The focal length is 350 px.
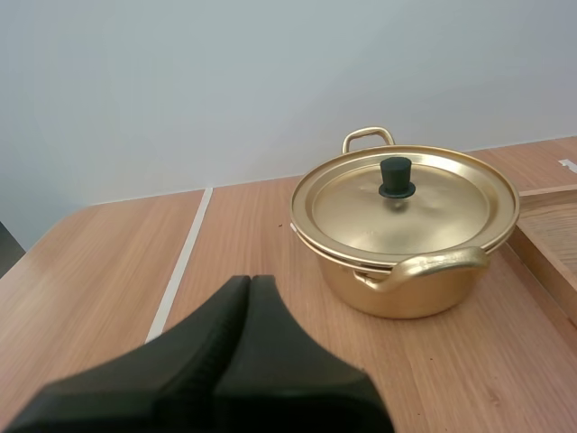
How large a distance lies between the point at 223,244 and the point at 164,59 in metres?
0.224

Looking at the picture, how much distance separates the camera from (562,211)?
1.074 ft

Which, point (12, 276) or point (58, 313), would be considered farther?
point (12, 276)

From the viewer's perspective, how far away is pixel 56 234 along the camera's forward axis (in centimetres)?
45.4

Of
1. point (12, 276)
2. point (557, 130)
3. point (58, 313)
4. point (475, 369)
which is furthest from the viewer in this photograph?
point (557, 130)

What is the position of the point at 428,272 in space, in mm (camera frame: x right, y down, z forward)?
(71, 30, 185)

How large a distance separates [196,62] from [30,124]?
23.1 centimetres

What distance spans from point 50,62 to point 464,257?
0.473 m

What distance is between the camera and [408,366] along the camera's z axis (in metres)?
0.233

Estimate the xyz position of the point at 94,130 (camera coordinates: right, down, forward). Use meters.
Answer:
(-0.258, -0.109, 0.446)

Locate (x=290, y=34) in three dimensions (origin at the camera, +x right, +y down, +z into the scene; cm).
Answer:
(-0.5, -20.2, 39.0)

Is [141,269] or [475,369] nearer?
[475,369]

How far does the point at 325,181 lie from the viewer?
0.319 m

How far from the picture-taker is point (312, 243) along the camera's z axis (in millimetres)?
247

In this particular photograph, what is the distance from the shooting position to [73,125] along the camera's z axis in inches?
17.40

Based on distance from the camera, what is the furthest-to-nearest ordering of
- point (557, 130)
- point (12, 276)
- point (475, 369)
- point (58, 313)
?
point (557, 130), point (12, 276), point (58, 313), point (475, 369)

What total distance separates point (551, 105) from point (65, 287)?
0.608 metres

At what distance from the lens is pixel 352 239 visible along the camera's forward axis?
246mm

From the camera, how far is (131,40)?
389mm

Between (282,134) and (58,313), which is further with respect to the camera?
(282,134)

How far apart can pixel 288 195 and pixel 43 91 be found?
0.320 meters

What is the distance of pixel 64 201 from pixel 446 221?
0.509 metres

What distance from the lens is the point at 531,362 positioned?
8.80 inches
